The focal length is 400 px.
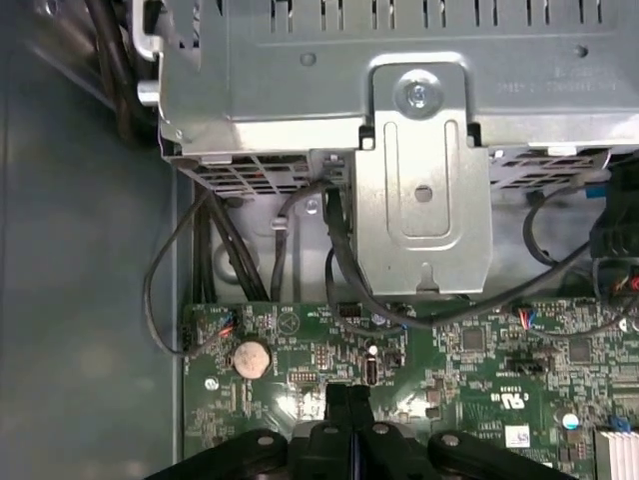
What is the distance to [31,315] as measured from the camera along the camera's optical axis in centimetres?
11.5

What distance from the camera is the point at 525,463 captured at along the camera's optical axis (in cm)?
9.5

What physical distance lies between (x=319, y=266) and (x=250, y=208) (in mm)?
56

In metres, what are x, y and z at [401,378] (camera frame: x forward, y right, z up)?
(0.219, 0.047, -0.074)

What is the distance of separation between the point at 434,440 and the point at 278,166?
0.118 meters

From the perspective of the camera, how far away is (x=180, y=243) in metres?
0.227

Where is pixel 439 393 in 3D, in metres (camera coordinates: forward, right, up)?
(0.217, 0.068, -0.082)

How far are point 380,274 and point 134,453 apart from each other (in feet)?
0.442

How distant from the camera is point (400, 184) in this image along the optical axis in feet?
0.468

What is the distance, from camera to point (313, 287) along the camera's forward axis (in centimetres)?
23.7

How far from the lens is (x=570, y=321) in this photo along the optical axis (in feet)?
0.714

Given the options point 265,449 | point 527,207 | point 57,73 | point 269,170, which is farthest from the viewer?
point 527,207

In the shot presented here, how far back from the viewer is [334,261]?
0.237m

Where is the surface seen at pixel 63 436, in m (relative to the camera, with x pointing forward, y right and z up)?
(0.127, -0.082, -0.062)

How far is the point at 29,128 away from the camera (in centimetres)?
11.7

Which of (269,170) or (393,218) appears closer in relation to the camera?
(393,218)

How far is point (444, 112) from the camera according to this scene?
144mm

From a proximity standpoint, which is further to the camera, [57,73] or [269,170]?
[269,170]

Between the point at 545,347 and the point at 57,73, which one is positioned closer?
the point at 57,73

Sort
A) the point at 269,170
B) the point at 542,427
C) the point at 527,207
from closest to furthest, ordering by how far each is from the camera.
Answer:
the point at 269,170 → the point at 542,427 → the point at 527,207

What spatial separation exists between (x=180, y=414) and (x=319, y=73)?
19.1 centimetres

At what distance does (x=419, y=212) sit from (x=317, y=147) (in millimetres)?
45
